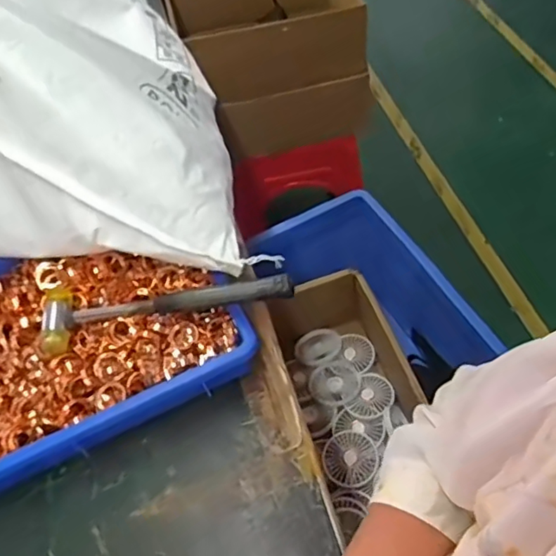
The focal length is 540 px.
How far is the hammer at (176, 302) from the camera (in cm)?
51.4
